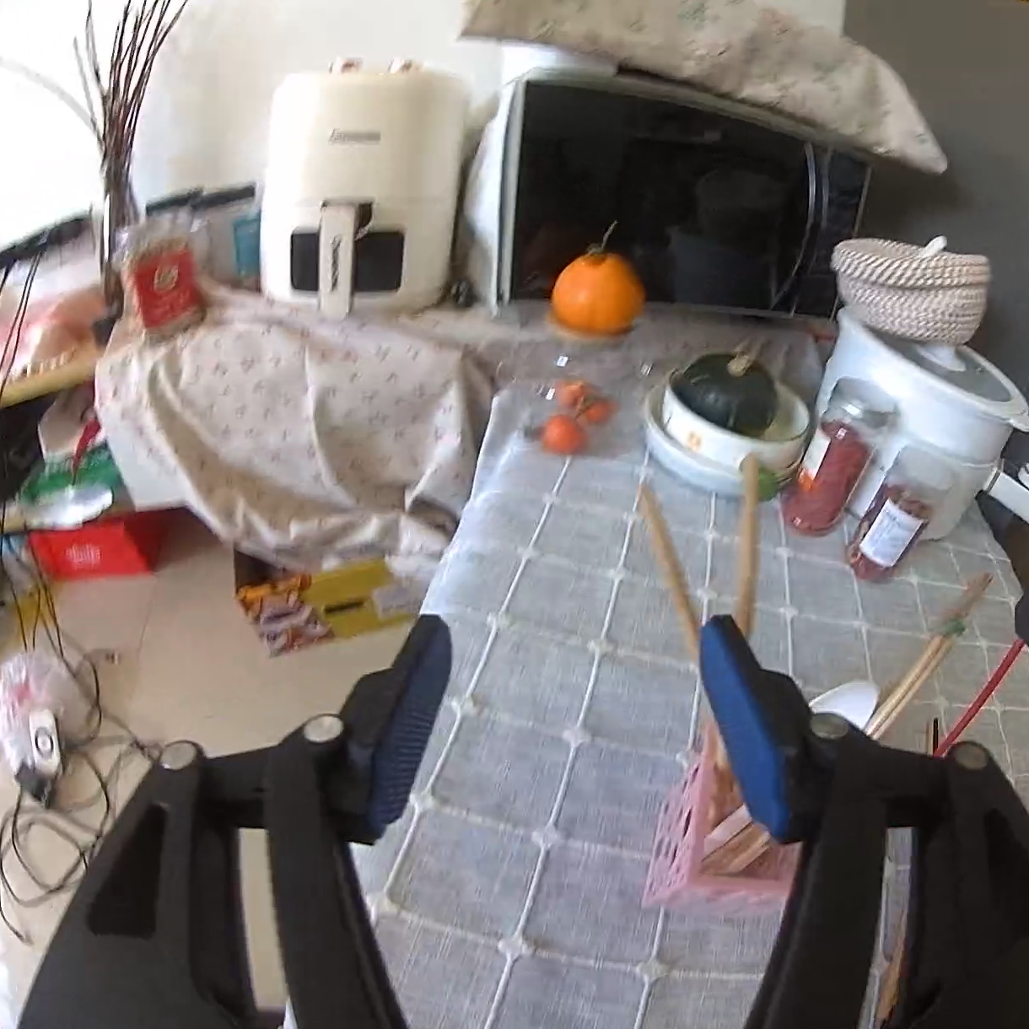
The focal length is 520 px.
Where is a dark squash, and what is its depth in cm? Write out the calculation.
Pixel: (729, 390)
Edges: (684, 369), (776, 411)
Size in the image = sqrt((776 - 684)^2 + (411 - 369)^2) = 101 px
Physical size ≈ 9.8 cm
Distance from the camera = focal length * physical size / size in the image = 520 * 9.8 / 101 = 50.5 cm
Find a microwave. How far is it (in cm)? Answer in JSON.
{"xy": [724, 203], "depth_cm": 49.2}
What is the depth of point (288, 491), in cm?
55.0
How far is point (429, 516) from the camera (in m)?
0.635
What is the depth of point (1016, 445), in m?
0.507
